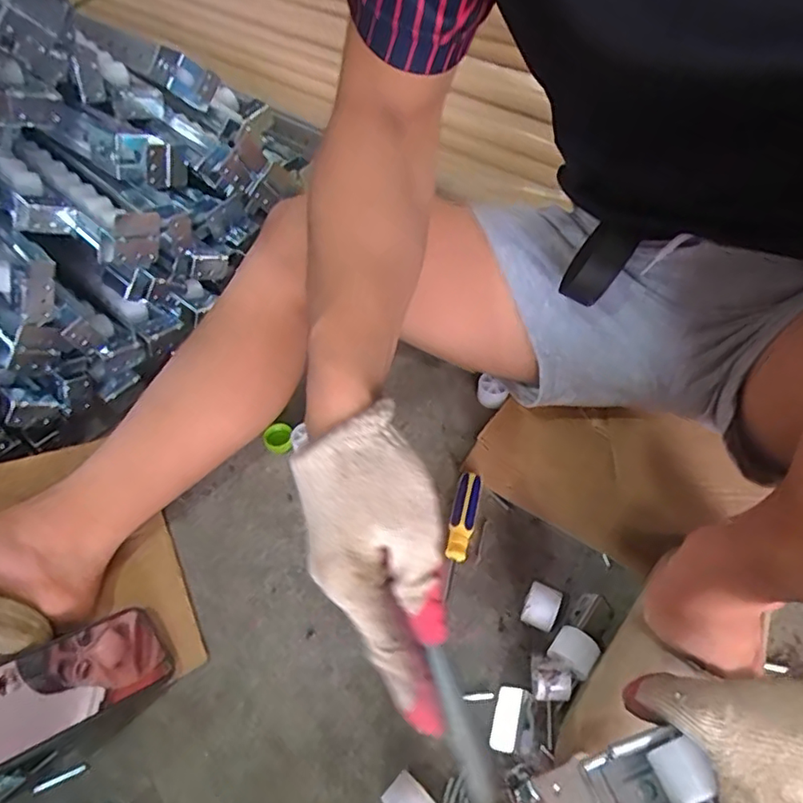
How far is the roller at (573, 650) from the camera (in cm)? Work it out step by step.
Opposite edges: (554, 638), (594, 665)
True size ≈ 4.0 cm
Apparent size = √((594 − 554)² + (665 − 638)²) = 48 px
Focal length ≈ 570 px
Distance = focal length × true size / apparent size = 570 × 4.0 / 48 = 47.5 cm
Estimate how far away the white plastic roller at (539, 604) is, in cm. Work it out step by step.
Opposite edges: (550, 587), (532, 627)
True size ≈ 3.8 cm
Apparent size = √((550 − 532)² + (627 − 587)²) = 44 px
Distance = focal length × true size / apparent size = 570 × 3.8 / 44 = 49.2 cm
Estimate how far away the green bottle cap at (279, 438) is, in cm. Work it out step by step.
Opposite edges: (277, 422), (277, 454)
True size ≈ 3.5 cm
Apparent size = 454 − 422 = 32 px
Distance = focal length × true size / apparent size = 570 × 3.5 / 32 = 62.3 cm
